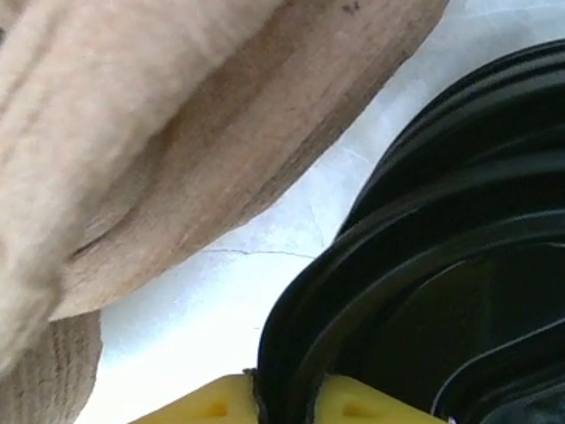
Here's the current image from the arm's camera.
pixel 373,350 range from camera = 9.7 centimetres
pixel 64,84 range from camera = 4.1 centimetres
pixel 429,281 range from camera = 9.1 centimetres
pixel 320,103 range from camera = 6.3 centimetres
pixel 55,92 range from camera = 4.1 centimetres
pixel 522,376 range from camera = 9.9 centimetres
